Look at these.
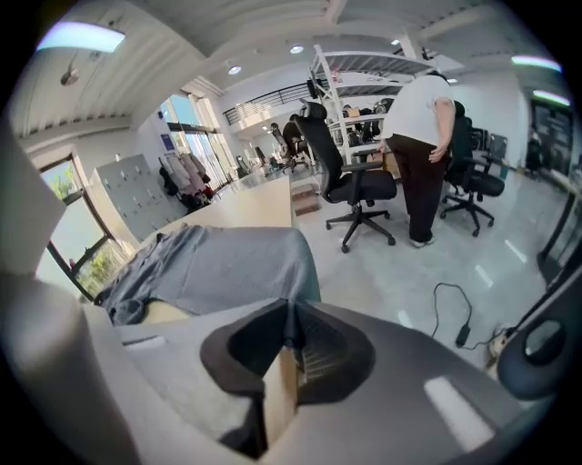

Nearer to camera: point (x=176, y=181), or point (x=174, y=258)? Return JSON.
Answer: {"estimate": "point (x=174, y=258)"}
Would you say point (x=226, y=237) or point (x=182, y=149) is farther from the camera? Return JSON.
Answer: {"estimate": "point (x=182, y=149)"}
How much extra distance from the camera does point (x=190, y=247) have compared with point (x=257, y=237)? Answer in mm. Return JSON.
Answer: {"estimate_mm": 45}
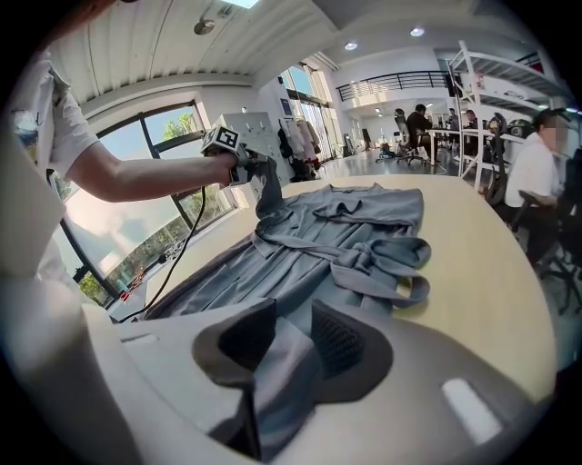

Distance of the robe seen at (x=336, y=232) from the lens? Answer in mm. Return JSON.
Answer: {"estimate_mm": 300}
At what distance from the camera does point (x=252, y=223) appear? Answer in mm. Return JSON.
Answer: {"estimate_mm": 532}
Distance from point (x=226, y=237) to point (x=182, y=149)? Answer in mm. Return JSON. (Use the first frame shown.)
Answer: {"estimate_mm": 4837}
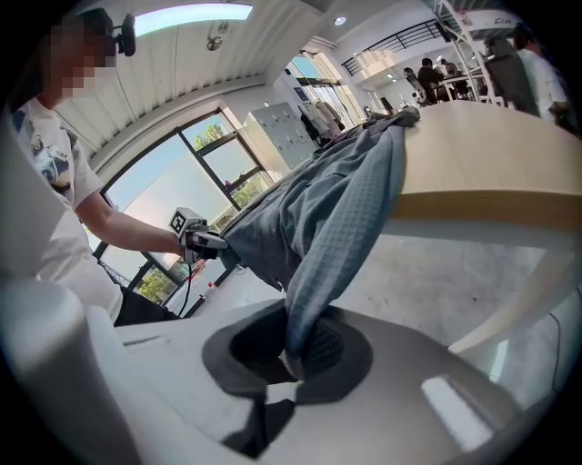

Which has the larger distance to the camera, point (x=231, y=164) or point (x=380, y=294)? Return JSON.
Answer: {"estimate": "point (x=231, y=164)"}
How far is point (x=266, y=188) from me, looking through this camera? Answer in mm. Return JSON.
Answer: {"estimate_mm": 2826}
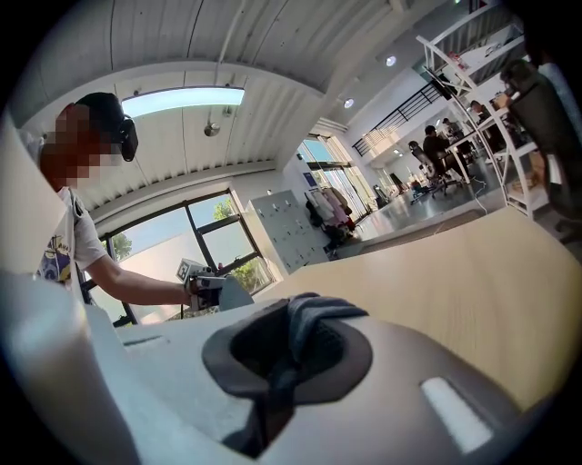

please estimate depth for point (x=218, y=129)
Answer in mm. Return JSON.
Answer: {"estimate_mm": 1285}
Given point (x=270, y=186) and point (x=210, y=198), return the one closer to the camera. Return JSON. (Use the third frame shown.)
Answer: {"estimate": "point (x=210, y=198)"}
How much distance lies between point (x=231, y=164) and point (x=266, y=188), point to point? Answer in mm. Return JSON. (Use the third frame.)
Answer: {"estimate_mm": 848}
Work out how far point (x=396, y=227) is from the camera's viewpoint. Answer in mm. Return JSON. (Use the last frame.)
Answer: {"estimate_mm": 2044}
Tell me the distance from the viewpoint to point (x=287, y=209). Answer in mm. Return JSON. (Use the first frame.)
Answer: {"estimate_mm": 291}
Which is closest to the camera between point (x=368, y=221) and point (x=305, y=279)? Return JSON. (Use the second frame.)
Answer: {"estimate": "point (x=305, y=279)"}
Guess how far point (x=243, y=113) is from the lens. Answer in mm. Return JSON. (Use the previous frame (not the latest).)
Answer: {"estimate_mm": 2020}
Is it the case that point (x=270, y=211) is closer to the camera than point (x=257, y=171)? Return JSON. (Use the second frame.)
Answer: {"estimate": false}
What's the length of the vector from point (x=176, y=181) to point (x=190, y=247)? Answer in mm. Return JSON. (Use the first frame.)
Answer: {"estimate_mm": 3085}
